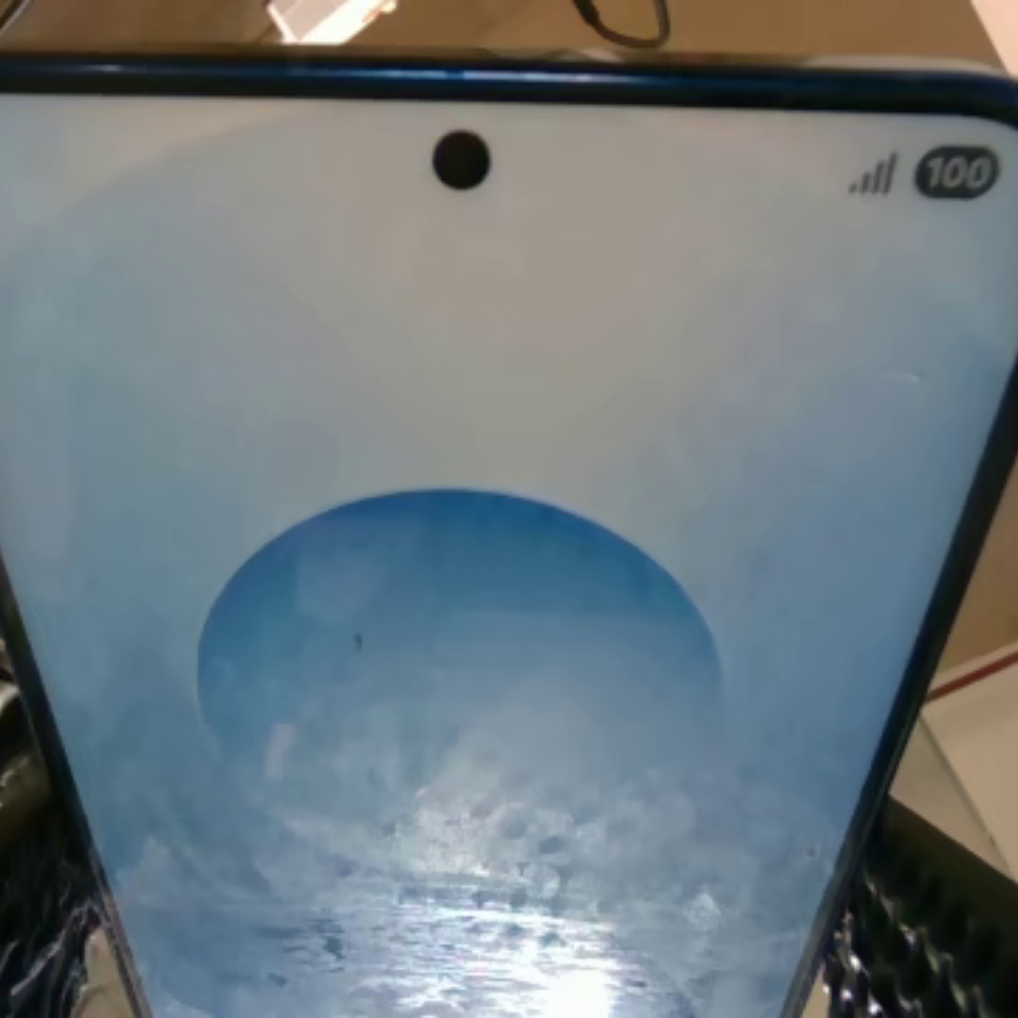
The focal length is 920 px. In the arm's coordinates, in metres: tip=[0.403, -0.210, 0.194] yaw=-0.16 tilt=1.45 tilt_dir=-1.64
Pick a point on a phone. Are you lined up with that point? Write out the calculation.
Phone: pixel (479, 377)
Where the gripper would land if it went straight down: (462, 834)
Gap right in the image ≈ 0.031 m
Gap up in the image ≈ 0.015 m
Image right, in the arm's axes = (cos(yaw), sin(yaw)) = (cos(-0.16), sin(-0.16)) = (0.987, -0.159)
Image up, in the arm's axes = (-sin(yaw), cos(yaw)) = (0.159, 0.987)
Move = gap right · image right + gap up · image up = 0.031 · (0.987, -0.159) + 0.015 · (0.159, 0.987) = (0.033, 0.010) m
Goal = tip + move = (0.403, -0.210) + (0.033, 0.010) = (0.436, -0.200) m
Length of the move = √(0.033² + 0.010²) = 0.034 m
Lined up (within 0.02 m)? 0.034 ≥ 0.02, so no
